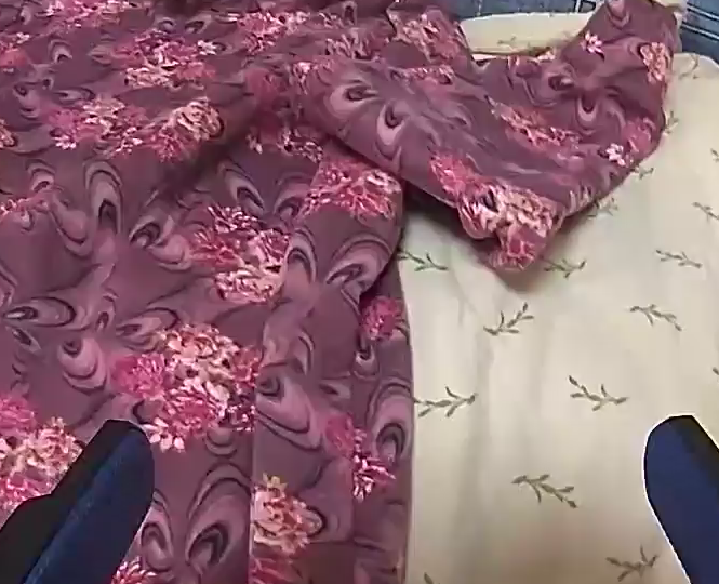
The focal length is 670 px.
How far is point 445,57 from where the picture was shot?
41.9cm

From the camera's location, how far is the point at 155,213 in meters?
0.333

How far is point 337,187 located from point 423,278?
0.064 m

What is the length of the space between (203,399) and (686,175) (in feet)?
1.010

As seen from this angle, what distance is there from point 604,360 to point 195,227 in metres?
0.211

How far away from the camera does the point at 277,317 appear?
0.289 meters

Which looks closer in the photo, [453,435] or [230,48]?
[453,435]

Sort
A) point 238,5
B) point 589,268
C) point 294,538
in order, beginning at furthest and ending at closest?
point 238,5
point 589,268
point 294,538

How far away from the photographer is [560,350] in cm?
29.8

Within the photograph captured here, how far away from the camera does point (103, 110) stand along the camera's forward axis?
0.392 meters

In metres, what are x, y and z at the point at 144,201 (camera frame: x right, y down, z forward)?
(-0.112, -0.045, 0.331)

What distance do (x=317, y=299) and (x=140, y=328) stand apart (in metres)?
0.083

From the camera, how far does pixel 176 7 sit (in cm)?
46.5

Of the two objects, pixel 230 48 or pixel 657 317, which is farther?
pixel 230 48

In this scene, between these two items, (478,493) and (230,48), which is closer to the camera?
(478,493)

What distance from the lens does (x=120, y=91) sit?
15.99 inches

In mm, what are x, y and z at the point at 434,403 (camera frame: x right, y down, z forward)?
(32, 49, 285)

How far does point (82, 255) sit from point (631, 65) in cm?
34.1

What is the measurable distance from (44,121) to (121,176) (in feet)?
0.354

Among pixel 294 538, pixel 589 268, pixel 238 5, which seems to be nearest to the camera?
pixel 294 538

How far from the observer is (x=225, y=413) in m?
0.271

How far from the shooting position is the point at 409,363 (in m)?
0.294

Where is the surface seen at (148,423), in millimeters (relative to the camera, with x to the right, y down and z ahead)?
(-88, 56, 268)
